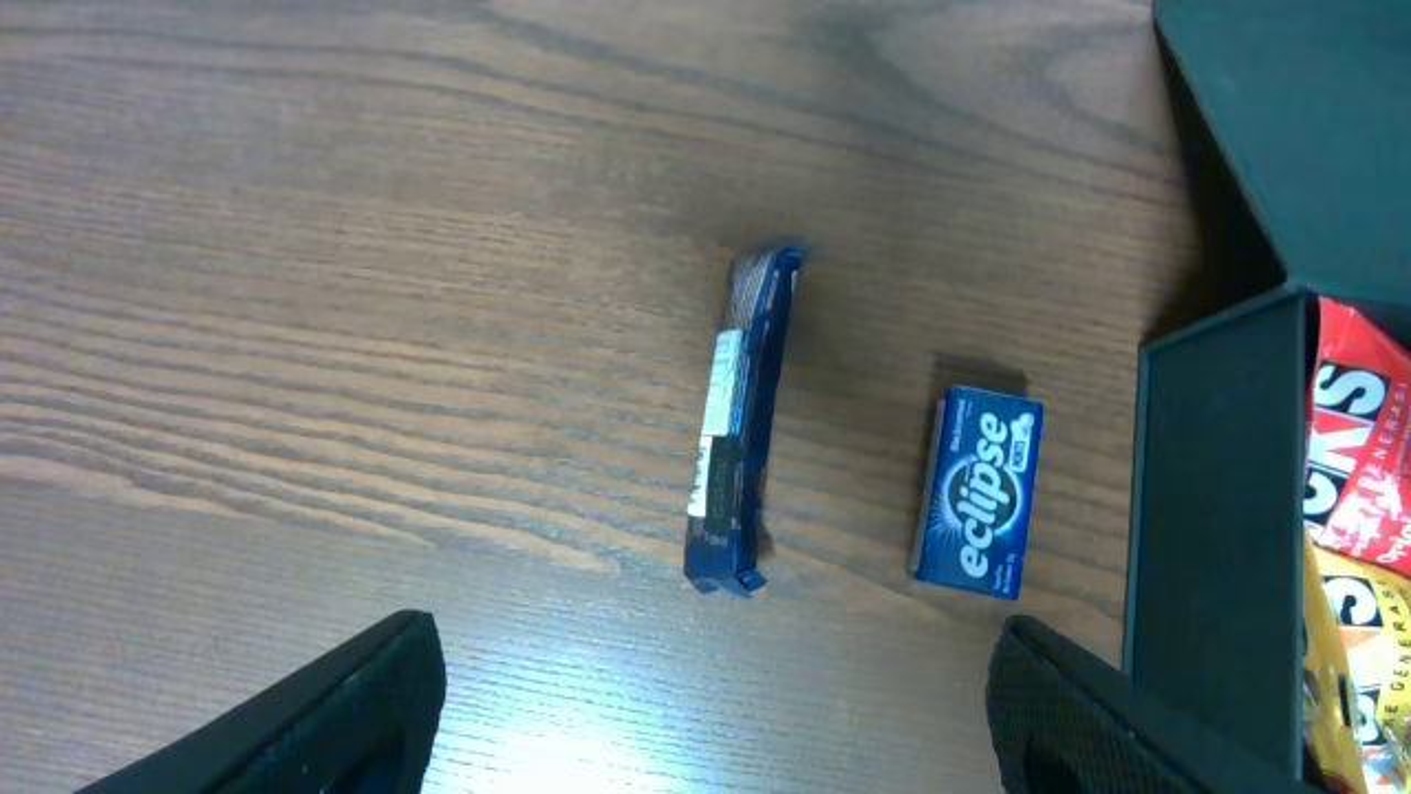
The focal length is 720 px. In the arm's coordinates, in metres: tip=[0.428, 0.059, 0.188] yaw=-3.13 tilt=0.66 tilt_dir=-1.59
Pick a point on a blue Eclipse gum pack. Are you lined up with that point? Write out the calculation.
Blue Eclipse gum pack: pixel (982, 470)
Spot straight below the gripper: (694, 582)
Gap right in the picture: about 0.109 m
Gap up in the picture: about 0.044 m
Picture right, in the arm's axes = (cos(yaw), sin(yaw)) = (cos(-3.13), sin(-3.13)) = (-1.000, -0.012)
Picture up, in the arm's axes = (-sin(yaw), cos(yaw)) = (0.012, -1.000)
Move = gap right * picture right + gap up * picture up = 0.109 * (-1.000, -0.012) + 0.044 * (0.012, -1.000) = (-0.108, -0.045) m
Target = tip + move = (0.428, 0.059) + (-0.108, -0.045) = (0.320, 0.014) m
Distance to move = sqrt((-0.108)^2 + (-0.045)^2) = 0.117 m
Lined up (within 0.02 m)? 0.117 >= 0.02, so no
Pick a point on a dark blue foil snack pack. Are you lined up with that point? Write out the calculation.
Dark blue foil snack pack: pixel (728, 492)
Spot straight below the gripper: (694, 582)
Gap right in the picture: about 0.011 m
Gap up in the picture: about 0.034 m
Picture right, in the arm's axes = (cos(yaw), sin(yaw)) = (cos(-3.13), sin(-3.13)) = (-1.000, -0.012)
Picture up, in the arm's axes = (-sin(yaw), cos(yaw)) = (0.012, -1.000)
Move = gap right * picture right + gap up * picture up = 0.011 * (-1.000, -0.012) + 0.034 * (0.012, -1.000) = (-0.011, -0.034) m
Target = tip + move = (0.428, 0.059) + (-0.011, -0.034) = (0.417, 0.025) m
Distance to move = sqrt((-0.011)^2 + (-0.034)^2) = 0.036 m
Lined up (within 0.02 m)? 0.036 >= 0.02, so no
